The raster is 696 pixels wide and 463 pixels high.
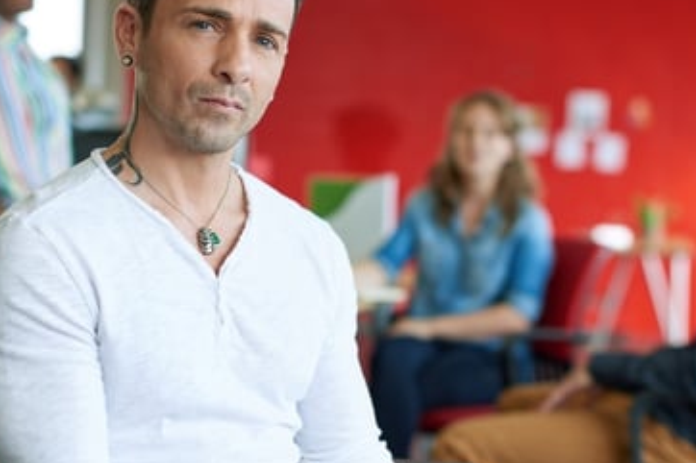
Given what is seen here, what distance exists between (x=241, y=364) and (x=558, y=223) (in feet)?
28.6

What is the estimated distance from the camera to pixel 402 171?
34.3 feet

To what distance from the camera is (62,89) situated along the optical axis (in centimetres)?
349

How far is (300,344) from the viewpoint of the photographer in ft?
5.82

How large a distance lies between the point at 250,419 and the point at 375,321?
2626 mm

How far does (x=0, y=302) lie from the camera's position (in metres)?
1.58

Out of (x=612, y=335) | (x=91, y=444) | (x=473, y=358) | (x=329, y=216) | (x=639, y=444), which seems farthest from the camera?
(x=612, y=335)

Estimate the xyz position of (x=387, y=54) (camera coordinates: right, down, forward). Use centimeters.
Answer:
(29, -129, 1051)

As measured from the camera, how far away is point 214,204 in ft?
5.84

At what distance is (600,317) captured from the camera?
10.0 m

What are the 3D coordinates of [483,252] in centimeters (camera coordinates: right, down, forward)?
(40, 6, 420)

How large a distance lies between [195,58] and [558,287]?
107 inches

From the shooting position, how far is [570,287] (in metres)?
4.18

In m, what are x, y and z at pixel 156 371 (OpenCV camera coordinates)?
(-0.22, 0.16, 1.63)

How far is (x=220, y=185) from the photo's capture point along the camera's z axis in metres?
1.78

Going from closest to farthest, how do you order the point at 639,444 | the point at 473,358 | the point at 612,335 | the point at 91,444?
the point at 91,444 → the point at 639,444 → the point at 473,358 → the point at 612,335

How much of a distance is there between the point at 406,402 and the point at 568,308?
601 millimetres

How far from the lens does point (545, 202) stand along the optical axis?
33.5 feet

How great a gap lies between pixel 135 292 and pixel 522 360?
2587mm

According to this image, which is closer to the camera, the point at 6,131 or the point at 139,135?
the point at 139,135

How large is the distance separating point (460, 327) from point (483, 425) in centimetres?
90

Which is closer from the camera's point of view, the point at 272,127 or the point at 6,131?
the point at 6,131

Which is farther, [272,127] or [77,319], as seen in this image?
[272,127]
